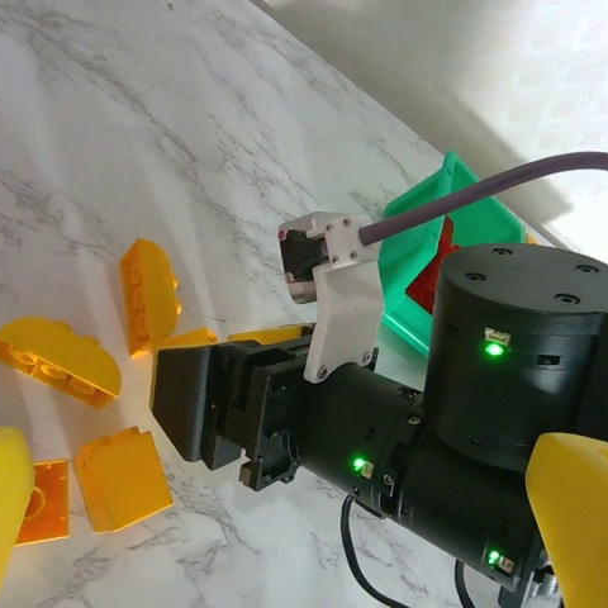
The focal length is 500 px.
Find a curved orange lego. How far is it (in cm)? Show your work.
Location: (41, 347)
Endpoints: (1, 327), (120, 385)
Size in pixels = √((120 − 1)² + (385 − 327)²) = 132 px
True size ≈ 6.1 cm
Depth = focal length × true size / size in pixels = 500 × 6.1 / 132 = 23.1 cm
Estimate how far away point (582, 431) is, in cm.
14.6
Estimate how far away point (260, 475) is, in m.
0.22
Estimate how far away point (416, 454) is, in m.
0.19
